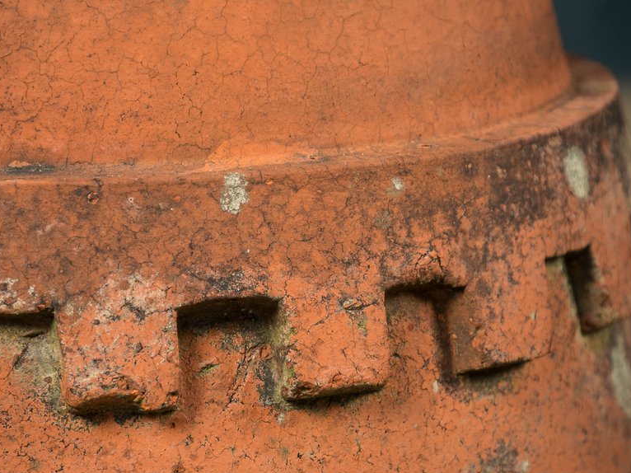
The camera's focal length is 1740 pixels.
<question>How much is the width of the square tooth block at (501, 316)?</question>
<answer>0.031 m</answer>
<question>Quick one: depth of the square tooth block at (501, 316)?</question>
<answer>0.512 m</answer>
